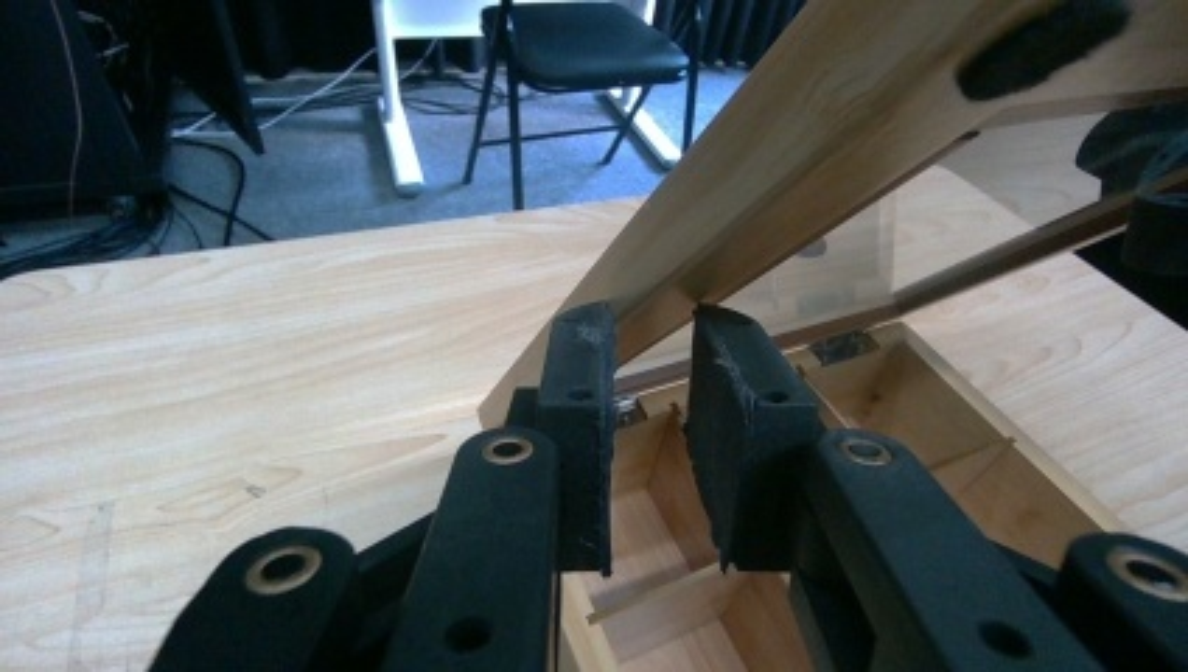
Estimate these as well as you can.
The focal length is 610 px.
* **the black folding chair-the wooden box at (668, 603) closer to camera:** The wooden box.
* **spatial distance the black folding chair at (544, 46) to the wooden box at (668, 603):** 45.9 in.
